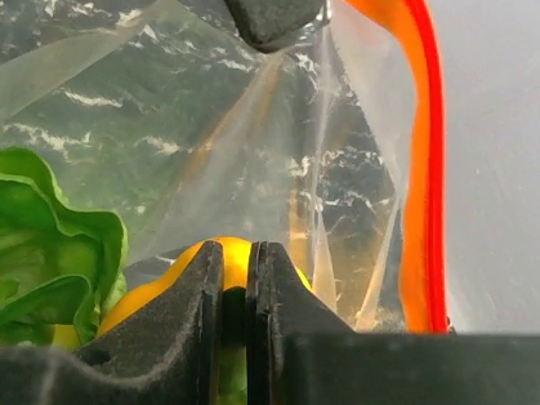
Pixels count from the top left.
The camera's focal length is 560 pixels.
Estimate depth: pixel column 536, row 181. 63.0 centimeters
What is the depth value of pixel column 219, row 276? 12.8 centimeters
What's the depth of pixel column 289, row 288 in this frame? 10.7 centimeters
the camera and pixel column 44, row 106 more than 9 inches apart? yes
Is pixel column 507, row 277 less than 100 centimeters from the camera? yes
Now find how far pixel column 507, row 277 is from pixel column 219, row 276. 60.1 centimeters
